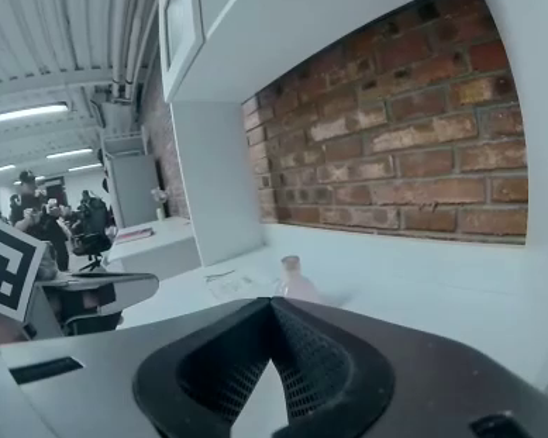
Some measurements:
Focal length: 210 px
Question: Of the spot at pixel (224,54) and the spot at pixel (92,120), which sits deeper in the scene? Use a full sentence.
Answer: Of the two, the spot at pixel (224,54) and the spot at pixel (92,120), the farther is the spot at pixel (92,120).

Question: Which lies at a shorter distance from the camera: the spot at pixel (207,113) or the spot at pixel (131,149)? Use a full sentence.
Answer: Of the spot at pixel (131,149) and the spot at pixel (207,113), the one nearer the lens is the spot at pixel (207,113).

Question: Does the spot at pixel (271,109) sit beyond the 300mm mark from the camera? True or false?
Answer: true

Question: the spot at pixel (144,264) vs the spot at pixel (310,278), which is further away
Use a full sentence.
Answer: Of the spot at pixel (144,264) and the spot at pixel (310,278), the more remote from the camera is the spot at pixel (144,264).

